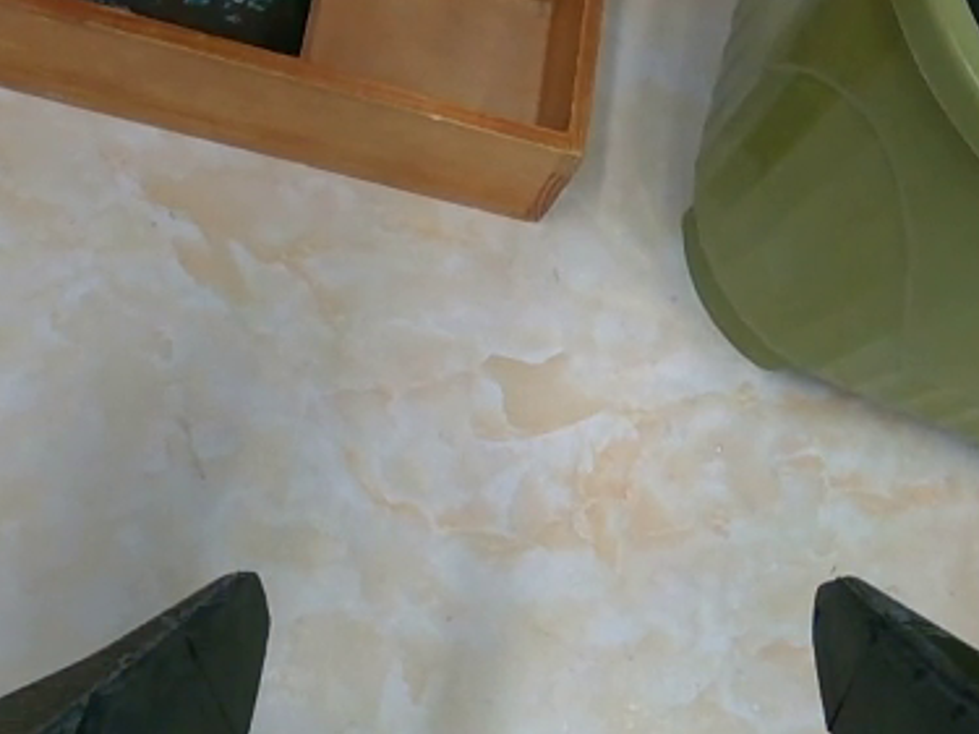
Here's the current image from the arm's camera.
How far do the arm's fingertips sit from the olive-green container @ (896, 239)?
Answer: Around 17.1 cm, I'd say.
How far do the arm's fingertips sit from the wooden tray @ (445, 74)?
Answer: Around 26.7 cm, I'd say.
